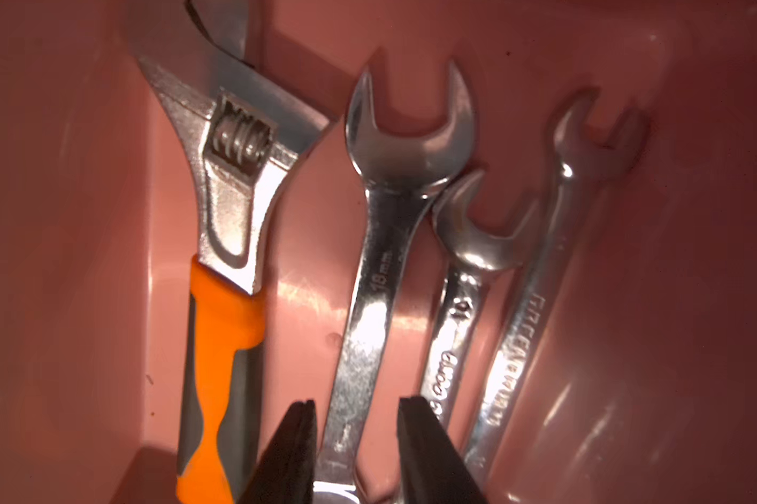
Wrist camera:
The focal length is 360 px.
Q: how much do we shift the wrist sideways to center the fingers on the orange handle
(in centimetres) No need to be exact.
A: 5 cm to the left
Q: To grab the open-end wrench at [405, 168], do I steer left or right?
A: Right
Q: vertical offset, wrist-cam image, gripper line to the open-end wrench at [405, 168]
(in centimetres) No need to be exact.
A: 6 cm up
